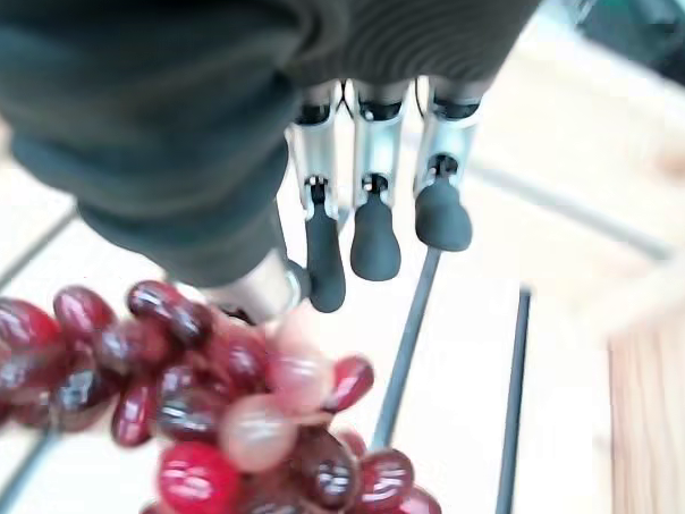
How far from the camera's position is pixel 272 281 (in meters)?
0.093

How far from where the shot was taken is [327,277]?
0.127 metres

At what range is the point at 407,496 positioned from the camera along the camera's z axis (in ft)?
0.404

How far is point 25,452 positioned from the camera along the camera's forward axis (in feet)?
0.510

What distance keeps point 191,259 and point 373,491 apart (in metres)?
0.098

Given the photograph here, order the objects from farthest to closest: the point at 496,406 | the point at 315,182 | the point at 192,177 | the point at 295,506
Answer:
1. the point at 496,406
2. the point at 315,182
3. the point at 295,506
4. the point at 192,177

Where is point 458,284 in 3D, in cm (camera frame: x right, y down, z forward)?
(8.2, 2.0, 26.0)

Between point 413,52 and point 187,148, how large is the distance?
0.047 meters

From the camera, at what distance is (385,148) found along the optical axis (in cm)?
12.7

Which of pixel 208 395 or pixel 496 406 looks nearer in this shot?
pixel 208 395

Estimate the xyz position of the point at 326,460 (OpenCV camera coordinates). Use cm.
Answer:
(-0.5, 5.8, 10.0)

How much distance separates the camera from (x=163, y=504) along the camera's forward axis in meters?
0.090

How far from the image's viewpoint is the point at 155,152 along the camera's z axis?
0.051 meters

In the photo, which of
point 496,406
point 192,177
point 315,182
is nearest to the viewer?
point 192,177

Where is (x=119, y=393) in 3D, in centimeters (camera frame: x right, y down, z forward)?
(-8.0, 4.9, 12.2)

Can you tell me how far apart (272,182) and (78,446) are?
0.182 meters

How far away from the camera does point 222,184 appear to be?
0.060 m

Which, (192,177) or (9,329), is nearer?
(192,177)

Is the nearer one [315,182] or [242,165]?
[242,165]

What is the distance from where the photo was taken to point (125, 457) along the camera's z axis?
0.165 meters

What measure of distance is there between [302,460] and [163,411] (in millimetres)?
43

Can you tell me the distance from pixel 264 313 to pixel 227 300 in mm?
14
